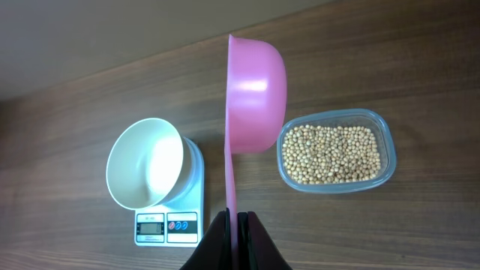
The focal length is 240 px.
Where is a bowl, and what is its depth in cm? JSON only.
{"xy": [350, 117], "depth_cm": 36.7}
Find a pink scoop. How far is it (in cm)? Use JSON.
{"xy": [253, 89], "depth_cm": 10.4}
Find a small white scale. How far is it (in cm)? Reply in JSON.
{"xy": [169, 222], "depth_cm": 46.7}
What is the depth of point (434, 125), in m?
0.380
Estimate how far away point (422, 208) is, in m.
0.352
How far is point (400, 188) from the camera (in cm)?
36.9
